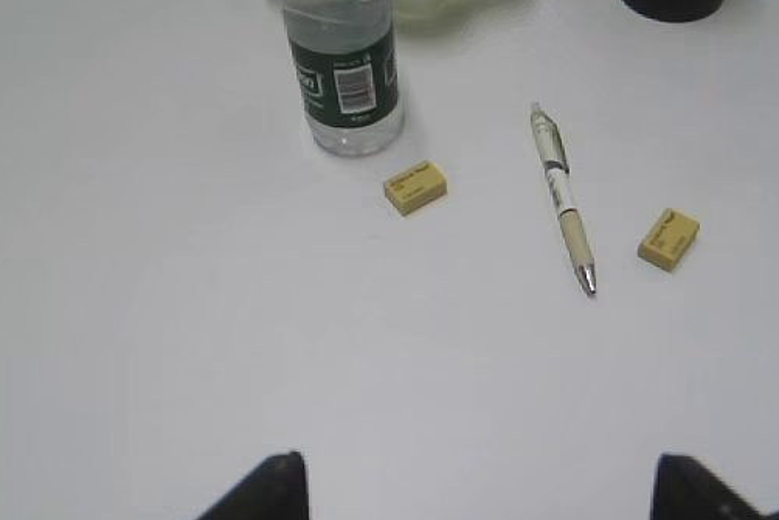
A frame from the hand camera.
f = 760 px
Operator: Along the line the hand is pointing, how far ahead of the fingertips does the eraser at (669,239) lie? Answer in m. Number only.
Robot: 0.300
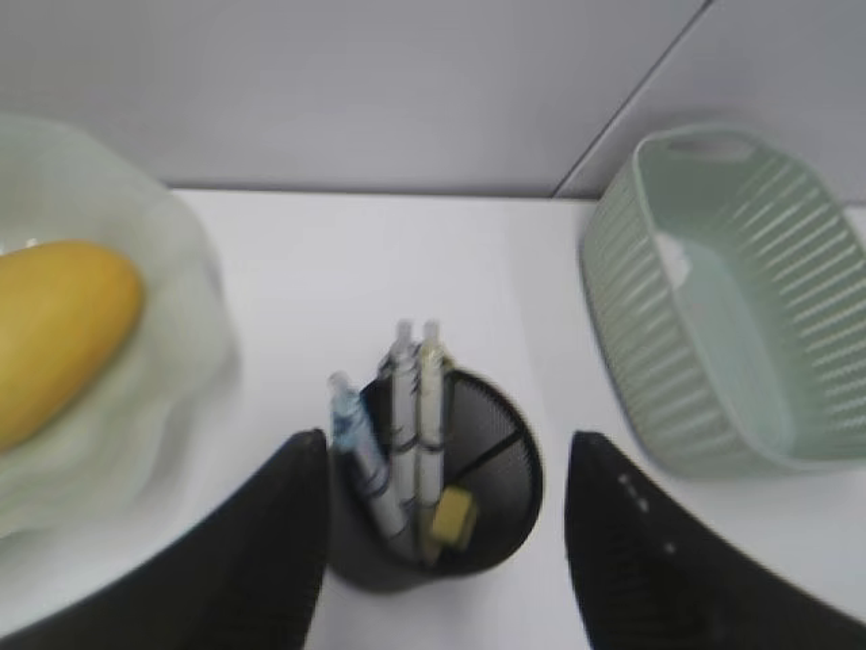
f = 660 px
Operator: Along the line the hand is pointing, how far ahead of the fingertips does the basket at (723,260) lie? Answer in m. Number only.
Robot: 0.369
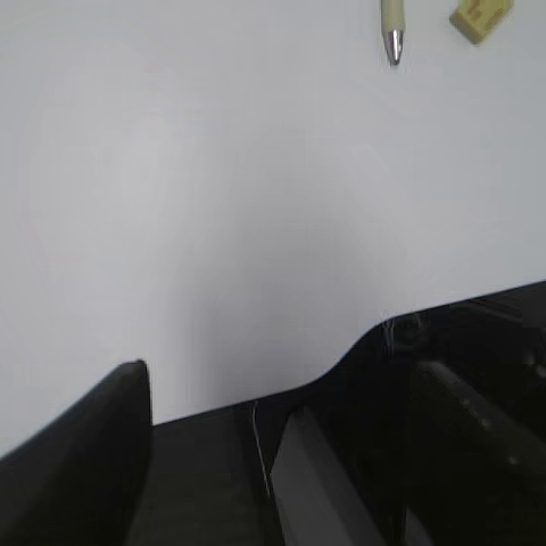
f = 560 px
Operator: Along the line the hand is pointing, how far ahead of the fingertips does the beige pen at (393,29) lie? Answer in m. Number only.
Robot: 0.216
